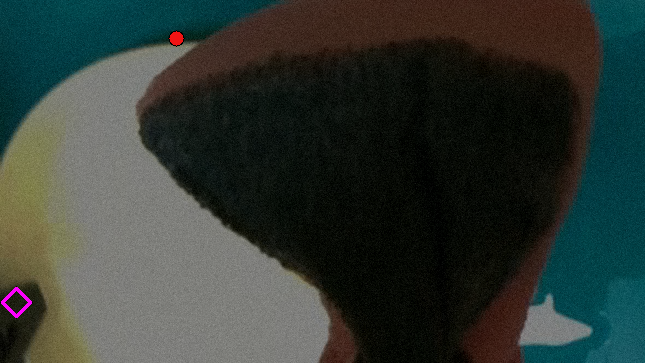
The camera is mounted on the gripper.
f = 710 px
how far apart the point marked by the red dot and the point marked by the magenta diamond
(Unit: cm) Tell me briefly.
About 10.8 cm apart.
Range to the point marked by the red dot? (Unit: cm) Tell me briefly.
Roughly 24.5 cm from the viewpoint.
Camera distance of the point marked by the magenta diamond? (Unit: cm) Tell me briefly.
It's about 26.4 cm away.
